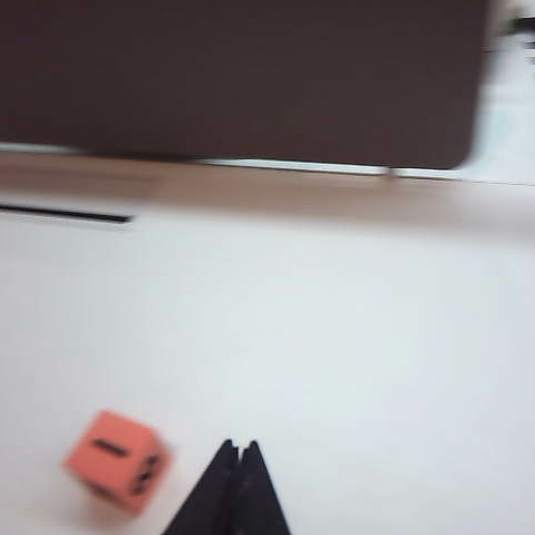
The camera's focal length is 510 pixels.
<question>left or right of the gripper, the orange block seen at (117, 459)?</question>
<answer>left</answer>
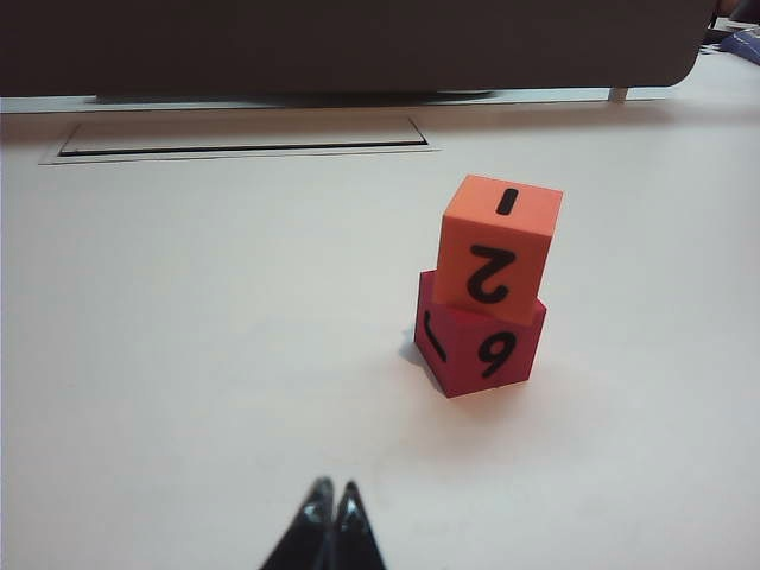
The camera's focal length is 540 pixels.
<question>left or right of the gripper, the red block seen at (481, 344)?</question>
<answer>right</answer>
